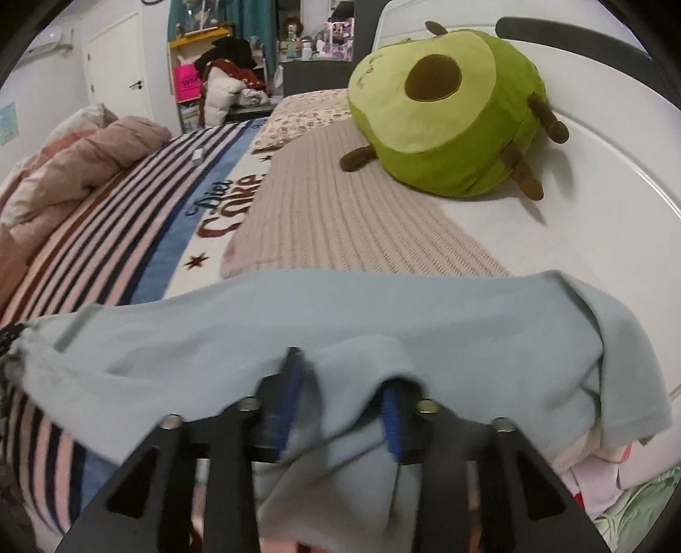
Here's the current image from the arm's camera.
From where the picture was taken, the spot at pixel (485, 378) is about 11.6 cm away.
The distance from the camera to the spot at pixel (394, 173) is 32.2 cm.
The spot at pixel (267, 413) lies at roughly 7.7 cm from the camera.
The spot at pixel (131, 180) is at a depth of 61.2 cm.
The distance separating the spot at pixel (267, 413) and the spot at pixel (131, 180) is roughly 92.6 cm.
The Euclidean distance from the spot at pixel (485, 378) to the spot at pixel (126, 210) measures 74.2 cm.
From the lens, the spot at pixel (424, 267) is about 19.7 cm away.
